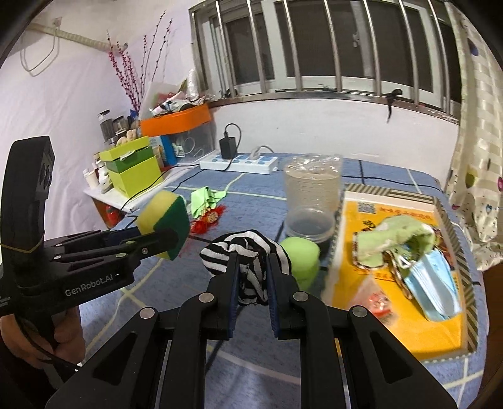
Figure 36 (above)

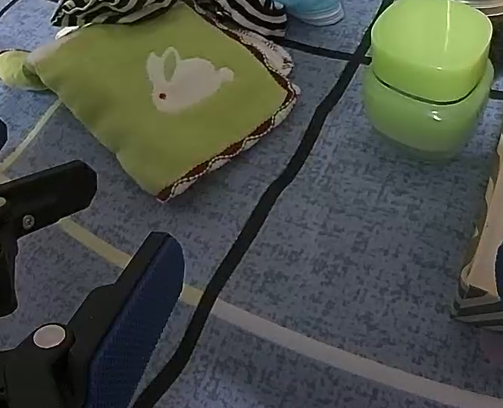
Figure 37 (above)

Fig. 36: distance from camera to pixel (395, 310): 16 centimetres.
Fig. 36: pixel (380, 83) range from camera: 41 centimetres.
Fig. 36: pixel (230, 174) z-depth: 56 centimetres.
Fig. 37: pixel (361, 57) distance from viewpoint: 25 centimetres.
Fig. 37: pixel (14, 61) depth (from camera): 27 centimetres.
